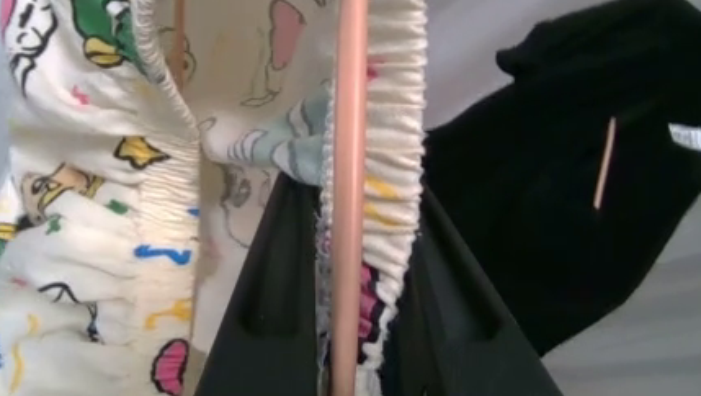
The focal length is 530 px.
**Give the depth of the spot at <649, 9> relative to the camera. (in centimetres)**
About 57 centimetres from the camera.

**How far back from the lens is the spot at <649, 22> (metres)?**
Its depth is about 0.56 metres.

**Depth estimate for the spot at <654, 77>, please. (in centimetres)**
About 51 centimetres.

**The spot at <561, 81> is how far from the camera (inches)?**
Close to 24 inches.

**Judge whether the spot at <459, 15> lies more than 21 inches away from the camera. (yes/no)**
yes

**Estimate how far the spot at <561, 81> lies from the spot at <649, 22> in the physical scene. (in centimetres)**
Looks like 10 centimetres.

